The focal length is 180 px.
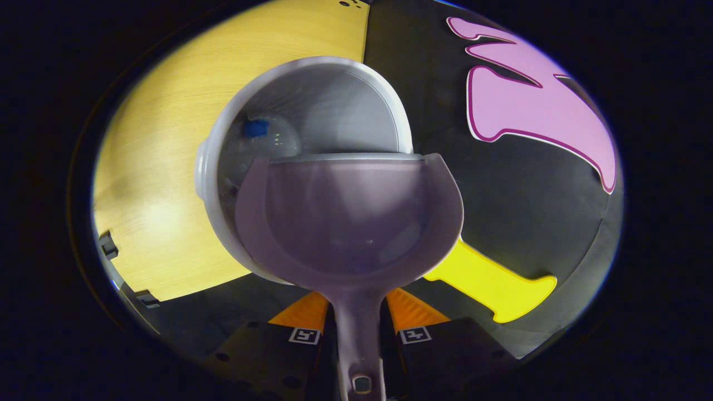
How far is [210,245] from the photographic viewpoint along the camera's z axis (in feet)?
0.934

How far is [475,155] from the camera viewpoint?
252 millimetres

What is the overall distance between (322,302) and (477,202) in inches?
11.87

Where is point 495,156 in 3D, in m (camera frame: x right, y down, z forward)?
(0.231, -0.093, 0.223)

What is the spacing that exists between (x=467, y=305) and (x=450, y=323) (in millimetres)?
377

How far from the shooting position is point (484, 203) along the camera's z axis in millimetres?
259

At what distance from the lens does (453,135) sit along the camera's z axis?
0.274m

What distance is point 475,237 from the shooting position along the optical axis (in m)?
0.281

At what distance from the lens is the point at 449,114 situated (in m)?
0.265

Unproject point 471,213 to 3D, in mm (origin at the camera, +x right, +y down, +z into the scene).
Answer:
(211, 18, 282)

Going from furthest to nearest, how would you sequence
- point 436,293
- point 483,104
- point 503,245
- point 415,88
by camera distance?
1. point 436,293
2. point 415,88
3. point 503,245
4. point 483,104

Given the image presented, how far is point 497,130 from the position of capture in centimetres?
20.4

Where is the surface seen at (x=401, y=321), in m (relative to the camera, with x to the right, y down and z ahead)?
(0.025, 0.074, 0.079)

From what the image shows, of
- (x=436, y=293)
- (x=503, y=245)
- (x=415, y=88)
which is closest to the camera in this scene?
(x=503, y=245)

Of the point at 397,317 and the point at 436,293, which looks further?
the point at 436,293

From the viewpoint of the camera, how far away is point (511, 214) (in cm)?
22.1

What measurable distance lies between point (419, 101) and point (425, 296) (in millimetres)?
545

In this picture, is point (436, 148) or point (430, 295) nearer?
point (436, 148)

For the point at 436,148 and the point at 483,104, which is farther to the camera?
the point at 436,148

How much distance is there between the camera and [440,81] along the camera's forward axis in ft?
0.814

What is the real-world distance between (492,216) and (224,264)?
58.0cm

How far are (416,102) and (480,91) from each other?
15.2cm

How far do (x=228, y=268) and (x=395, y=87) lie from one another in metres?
0.654
